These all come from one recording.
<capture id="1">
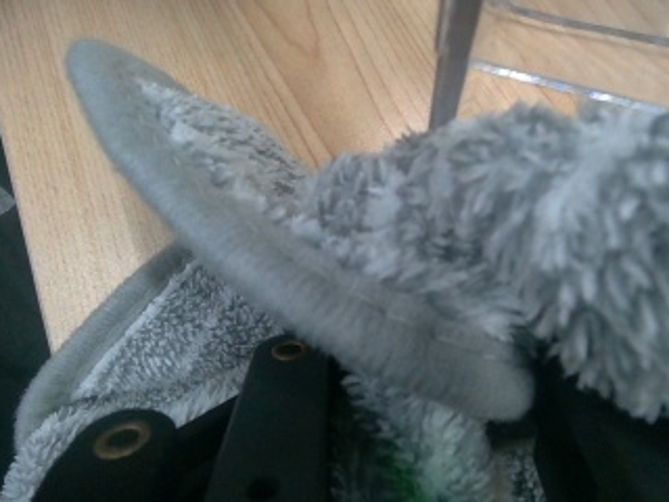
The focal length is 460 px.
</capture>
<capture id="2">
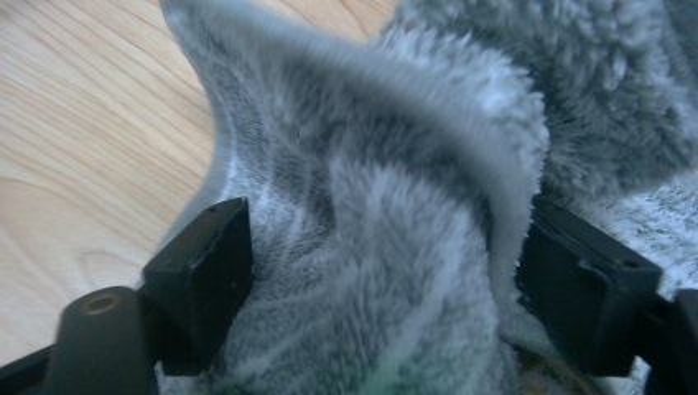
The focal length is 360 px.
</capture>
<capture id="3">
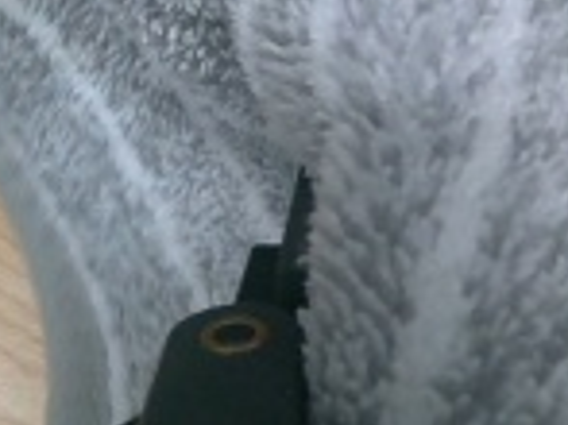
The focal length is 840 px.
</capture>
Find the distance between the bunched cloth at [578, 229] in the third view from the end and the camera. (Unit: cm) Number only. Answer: 6.3
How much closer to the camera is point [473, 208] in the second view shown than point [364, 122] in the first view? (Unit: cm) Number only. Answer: 6.5
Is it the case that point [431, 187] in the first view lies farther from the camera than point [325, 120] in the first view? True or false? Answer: False
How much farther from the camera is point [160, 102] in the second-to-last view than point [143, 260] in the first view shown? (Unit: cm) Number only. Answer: 2.0
